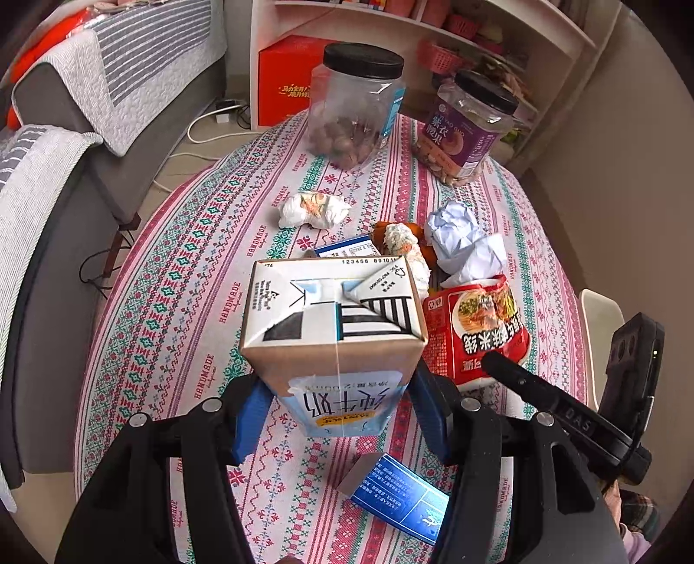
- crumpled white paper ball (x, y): (459, 239)
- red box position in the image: (290, 78)
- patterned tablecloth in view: 1
